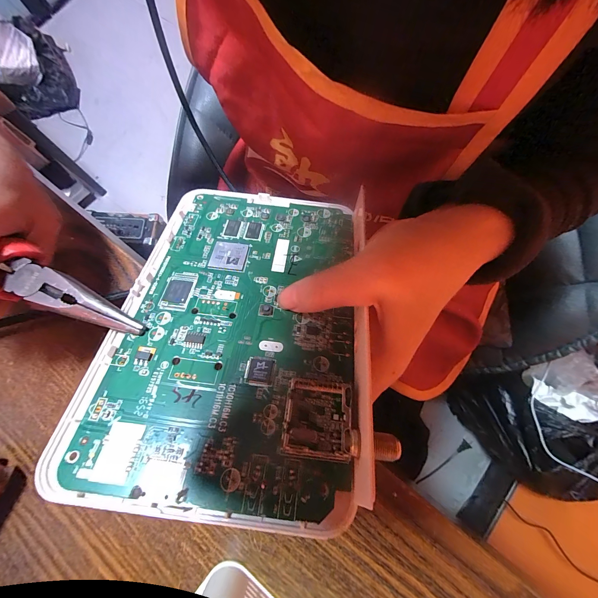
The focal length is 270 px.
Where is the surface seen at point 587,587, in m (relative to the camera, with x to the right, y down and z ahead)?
(0.465, 0.465, 0.441)

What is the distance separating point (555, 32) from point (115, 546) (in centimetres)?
32.8

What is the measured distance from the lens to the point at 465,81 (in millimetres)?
137

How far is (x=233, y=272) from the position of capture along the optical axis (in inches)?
5.92

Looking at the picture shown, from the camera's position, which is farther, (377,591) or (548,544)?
(548,544)

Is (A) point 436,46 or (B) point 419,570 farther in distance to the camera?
(A) point 436,46

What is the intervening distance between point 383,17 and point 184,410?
32.9 cm

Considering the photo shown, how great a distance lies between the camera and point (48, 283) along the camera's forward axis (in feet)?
0.425

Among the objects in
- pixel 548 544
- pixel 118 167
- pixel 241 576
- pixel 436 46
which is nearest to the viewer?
pixel 241 576

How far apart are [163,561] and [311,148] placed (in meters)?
0.268

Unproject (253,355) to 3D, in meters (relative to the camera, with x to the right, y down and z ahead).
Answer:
(-0.021, 0.026, 0.125)

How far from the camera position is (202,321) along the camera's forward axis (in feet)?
0.438

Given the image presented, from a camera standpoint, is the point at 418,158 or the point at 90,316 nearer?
the point at 90,316

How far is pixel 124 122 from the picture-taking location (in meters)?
1.077

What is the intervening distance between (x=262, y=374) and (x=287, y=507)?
4.8 centimetres

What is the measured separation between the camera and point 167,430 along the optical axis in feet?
0.350

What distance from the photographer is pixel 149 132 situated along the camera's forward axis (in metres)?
1.112

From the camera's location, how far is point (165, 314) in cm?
13.4

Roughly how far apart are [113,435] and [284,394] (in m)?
0.067

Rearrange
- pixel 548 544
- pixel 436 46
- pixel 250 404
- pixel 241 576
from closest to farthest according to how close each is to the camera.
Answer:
pixel 250 404 < pixel 241 576 < pixel 436 46 < pixel 548 544

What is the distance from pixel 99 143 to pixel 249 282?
4.202 ft

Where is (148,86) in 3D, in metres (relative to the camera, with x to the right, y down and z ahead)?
(-0.607, -0.856, 1.105)

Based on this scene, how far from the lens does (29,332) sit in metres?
0.183
